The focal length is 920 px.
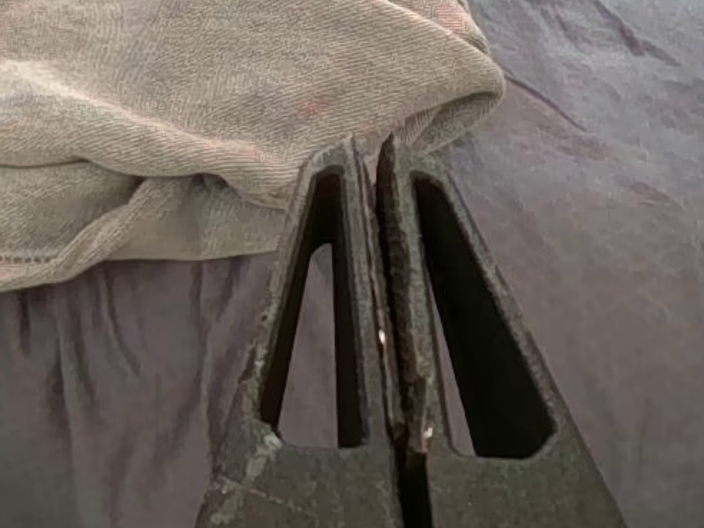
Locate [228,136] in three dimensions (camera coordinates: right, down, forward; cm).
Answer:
(-3.2, -3.4, 23.7)

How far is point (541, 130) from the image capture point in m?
0.37

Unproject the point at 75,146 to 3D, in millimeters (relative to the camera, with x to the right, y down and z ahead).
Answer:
(-75, -32, 242)

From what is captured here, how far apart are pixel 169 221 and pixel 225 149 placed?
0.03 metres

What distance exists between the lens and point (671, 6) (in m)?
0.43

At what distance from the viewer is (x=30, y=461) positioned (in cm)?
31.2

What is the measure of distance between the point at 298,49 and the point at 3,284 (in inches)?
4.00

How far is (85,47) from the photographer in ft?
0.83

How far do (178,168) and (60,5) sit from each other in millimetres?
69

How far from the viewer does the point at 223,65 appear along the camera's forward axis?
0.24 metres

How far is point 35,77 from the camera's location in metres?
0.25

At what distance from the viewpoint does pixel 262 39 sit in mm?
245

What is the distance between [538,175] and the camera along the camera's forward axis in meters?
0.36

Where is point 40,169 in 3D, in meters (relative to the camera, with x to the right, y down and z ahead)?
(-0.087, -0.026, 0.249)

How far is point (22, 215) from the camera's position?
24.3cm
